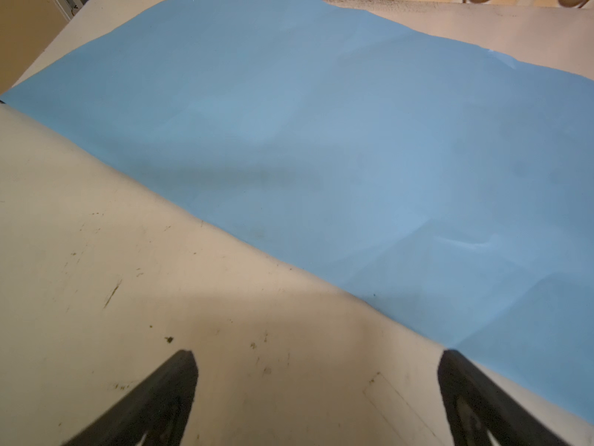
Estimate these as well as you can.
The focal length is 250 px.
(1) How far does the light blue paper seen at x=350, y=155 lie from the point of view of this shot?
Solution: 0.187 metres
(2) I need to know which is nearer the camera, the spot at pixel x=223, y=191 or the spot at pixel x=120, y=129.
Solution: The spot at pixel x=223, y=191
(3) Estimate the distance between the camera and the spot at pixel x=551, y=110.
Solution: 0.199 metres
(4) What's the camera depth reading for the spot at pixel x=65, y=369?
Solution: 0.136 metres
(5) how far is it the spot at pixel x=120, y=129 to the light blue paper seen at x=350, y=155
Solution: 0.186 metres
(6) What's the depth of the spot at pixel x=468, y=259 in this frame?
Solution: 0.143 metres
